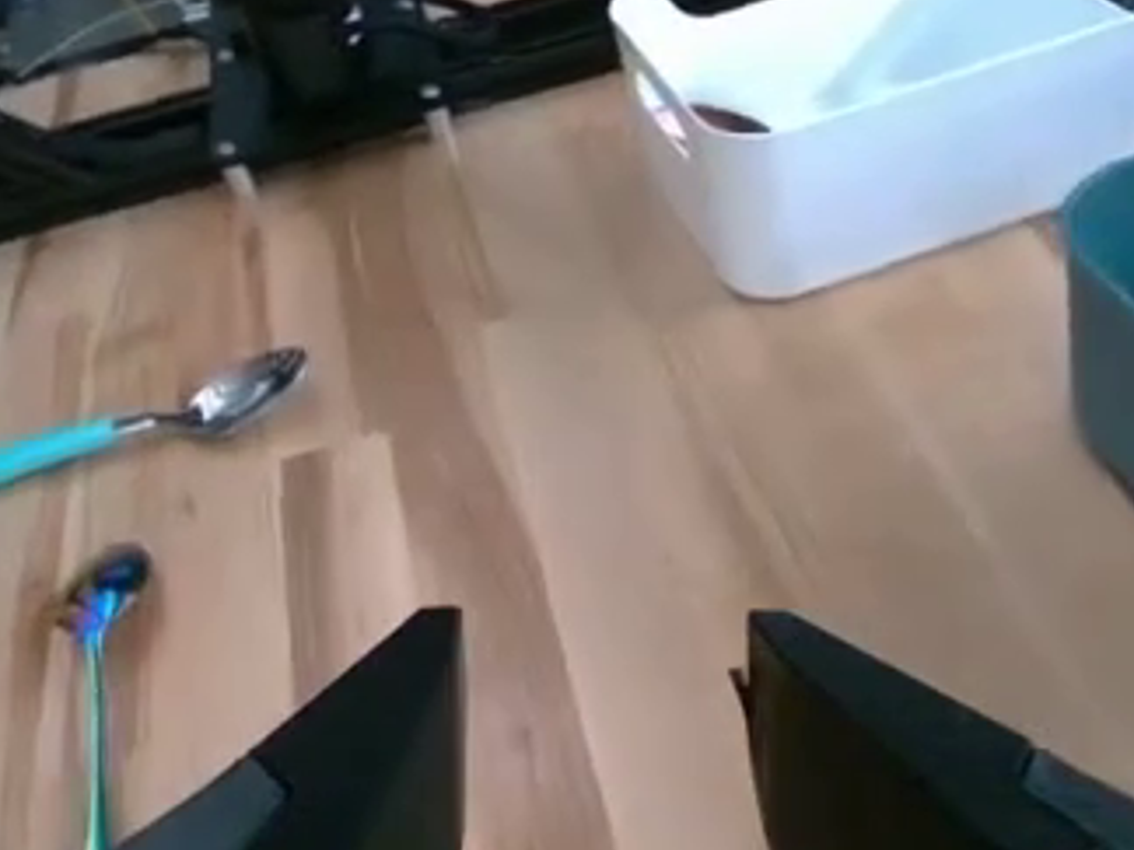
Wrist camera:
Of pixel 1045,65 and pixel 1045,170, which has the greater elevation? Pixel 1045,65 is higher.
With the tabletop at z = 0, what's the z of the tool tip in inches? The tips are 8.3 inches up.
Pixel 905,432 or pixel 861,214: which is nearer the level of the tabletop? Pixel 905,432 is lower.
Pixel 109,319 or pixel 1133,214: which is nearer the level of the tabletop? Pixel 109,319 is lower.
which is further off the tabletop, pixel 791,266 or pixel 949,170 It's pixel 949,170.
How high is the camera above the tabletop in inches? The camera is at 12.0 inches.
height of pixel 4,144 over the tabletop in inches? It's 1.9 inches up.
